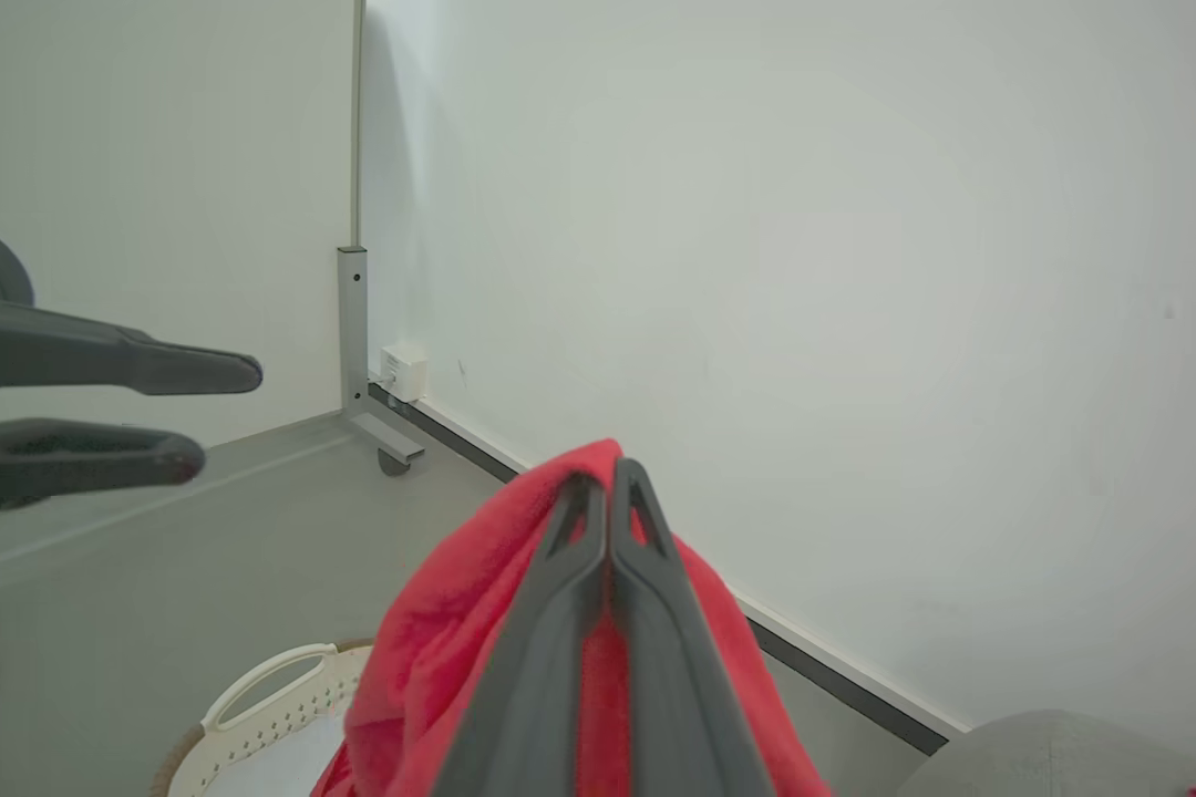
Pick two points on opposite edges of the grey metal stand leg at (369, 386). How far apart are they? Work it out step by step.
Real span ≈ 34.7 cm
Edge pixels: (337, 275), (396, 475)
Span in the image = √((396 - 337)² + (475 - 275)²) = 209 px
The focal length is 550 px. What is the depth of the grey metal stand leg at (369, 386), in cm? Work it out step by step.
Depth = focal length · real span / span in the image = 550 · 34.7 / 209 = 91.3 cm
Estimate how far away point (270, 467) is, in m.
0.937
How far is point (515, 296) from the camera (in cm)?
88.5
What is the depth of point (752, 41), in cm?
57.7
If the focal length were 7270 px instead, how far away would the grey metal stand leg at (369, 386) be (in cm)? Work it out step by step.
Depth = focal length · real span / span in the image = 7270 · 34.7 / 209 = 1207.0 cm
